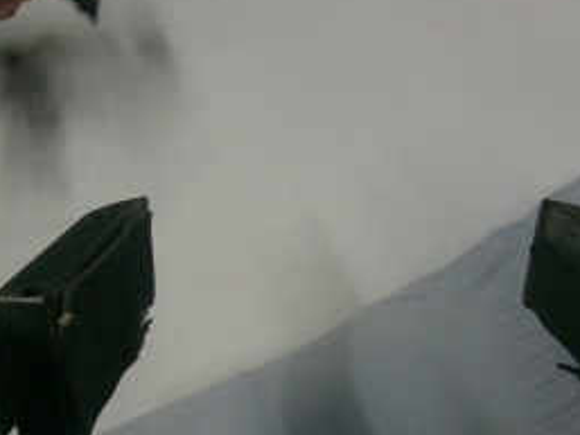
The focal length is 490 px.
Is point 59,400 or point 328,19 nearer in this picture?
point 59,400

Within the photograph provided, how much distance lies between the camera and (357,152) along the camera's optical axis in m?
0.262

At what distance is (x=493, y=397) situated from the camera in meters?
0.165

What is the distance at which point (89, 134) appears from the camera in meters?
0.305

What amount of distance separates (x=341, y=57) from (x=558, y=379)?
22.1cm

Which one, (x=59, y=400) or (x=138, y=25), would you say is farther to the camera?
(x=138, y=25)

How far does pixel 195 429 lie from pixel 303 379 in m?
0.041

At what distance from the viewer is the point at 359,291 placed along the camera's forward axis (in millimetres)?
215

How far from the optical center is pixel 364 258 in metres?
0.225

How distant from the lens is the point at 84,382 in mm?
71

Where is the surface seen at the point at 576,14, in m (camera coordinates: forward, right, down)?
(0.299, 0.179, -0.127)

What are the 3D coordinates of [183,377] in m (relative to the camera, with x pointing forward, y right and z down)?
(0.206, -0.044, 0.066)

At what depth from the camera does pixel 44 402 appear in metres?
0.067

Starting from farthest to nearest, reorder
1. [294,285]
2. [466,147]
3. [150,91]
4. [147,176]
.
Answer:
1. [150,91]
2. [147,176]
3. [466,147]
4. [294,285]

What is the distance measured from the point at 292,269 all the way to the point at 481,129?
12.7cm

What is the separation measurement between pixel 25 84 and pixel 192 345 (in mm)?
249

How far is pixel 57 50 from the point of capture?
366 mm

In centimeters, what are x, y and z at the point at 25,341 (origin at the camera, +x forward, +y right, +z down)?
(6.4, -3.4, 1.6)

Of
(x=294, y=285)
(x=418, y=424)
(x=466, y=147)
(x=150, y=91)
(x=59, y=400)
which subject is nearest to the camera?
(x=59, y=400)

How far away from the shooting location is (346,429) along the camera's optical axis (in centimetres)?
16.8

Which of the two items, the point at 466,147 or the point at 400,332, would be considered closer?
the point at 400,332

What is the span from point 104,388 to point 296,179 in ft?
0.623

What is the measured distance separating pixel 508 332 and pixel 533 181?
0.092 m
